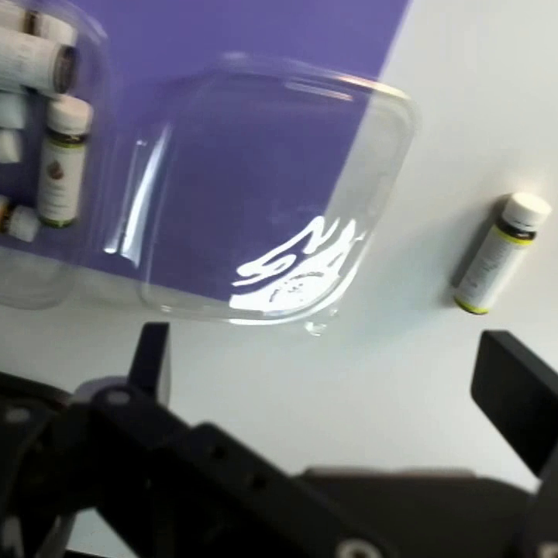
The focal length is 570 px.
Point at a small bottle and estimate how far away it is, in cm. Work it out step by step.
Pixel: (511, 237)
Opposite edges: (467, 311), (535, 195)
Size in pixels = sqrt((535 - 467)**2 + (311 - 195)**2) = 134 px
Real size ~ 8.3 cm
Depth = focal length * real size / size in pixels = 570 * 8.3 / 134 = 35.3 cm
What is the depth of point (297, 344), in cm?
42.6
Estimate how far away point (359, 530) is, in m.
0.073
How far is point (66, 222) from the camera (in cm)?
35.9
